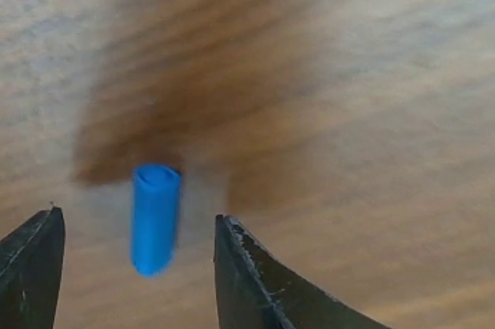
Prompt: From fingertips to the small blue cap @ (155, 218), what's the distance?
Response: 0.6 cm, roughly.

